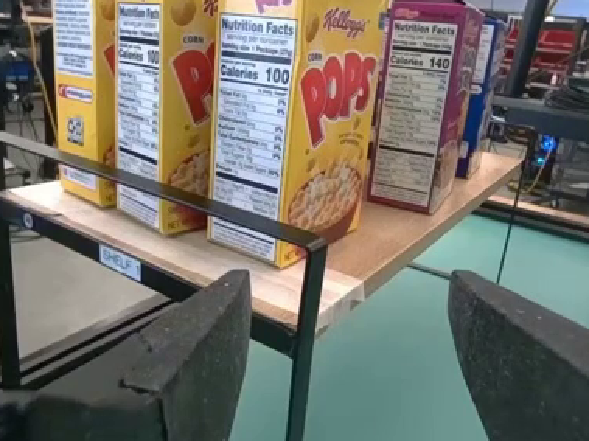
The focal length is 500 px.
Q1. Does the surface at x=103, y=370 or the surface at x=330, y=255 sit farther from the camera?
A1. The surface at x=330, y=255

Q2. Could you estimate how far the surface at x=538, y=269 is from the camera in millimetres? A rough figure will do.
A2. 612 millimeters

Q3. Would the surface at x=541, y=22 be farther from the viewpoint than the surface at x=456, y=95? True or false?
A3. True

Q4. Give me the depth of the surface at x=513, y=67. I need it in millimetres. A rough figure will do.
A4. 1210 millimeters

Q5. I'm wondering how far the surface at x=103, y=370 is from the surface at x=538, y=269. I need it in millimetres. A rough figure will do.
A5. 638 millimeters

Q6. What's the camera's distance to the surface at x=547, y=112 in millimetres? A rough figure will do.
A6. 1107 millimeters

